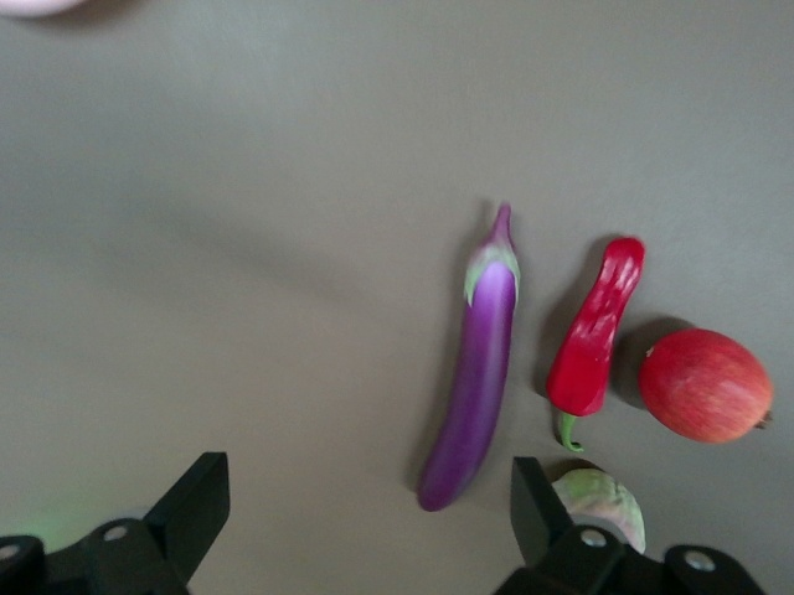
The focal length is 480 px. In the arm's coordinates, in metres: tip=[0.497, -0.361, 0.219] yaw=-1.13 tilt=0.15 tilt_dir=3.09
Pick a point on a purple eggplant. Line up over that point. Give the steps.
Purple eggplant: pixel (455, 458)
Spot straight below the gripper: (407, 319)
Error right in the image ≈ 0.037 m
Error up in the image ≈ -0.100 m
Image right, in the arm's axes = (cos(yaw), sin(yaw)) = (cos(-1.13), sin(-1.13)) = (0.427, -0.904)
Image up, in the arm's axes = (-sin(yaw), cos(yaw)) = (0.904, 0.427)
Move = error right × image right + error up × image up = 0.037 × (0.427, -0.904) + (-0.100) × (0.904, 0.427) = (-0.075, -0.076) m
Target = tip + move = (0.497, -0.361) + (-0.075, -0.076) = (0.422, -0.437) m
Distance to move = √((-0.075)² + (-0.076)²) = 0.107 m
Lined up already (within 0.02 m)? 0.107 ≥ 0.02, so no
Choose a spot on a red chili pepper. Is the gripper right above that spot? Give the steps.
Red chili pepper: pixel (577, 381)
Spot straight below the gripper: (407, 319)
Error right in the image ≈ 0.125 m
Error up in the image ≈ -0.039 m
Image right, in the arm's axes = (cos(yaw), sin(yaw)) = (cos(-1.13), sin(-1.13)) = (0.427, -0.904)
Image up, in the arm's axes = (-sin(yaw), cos(yaw)) = (0.904, 0.427)
Move = error right × image right + error up × image up = 0.125 × (0.427, -0.904) + (-0.039) × (0.904, 0.427) = (0.018, -0.130) m
Target = tip + move = (0.497, -0.361) + (0.018, -0.130) = (0.515, -0.491) m
Distance to move = √(0.018² + (-0.130)²) = 0.131 m
Lined up (within 0.02 m)? 0.131 ≥ 0.02, so no
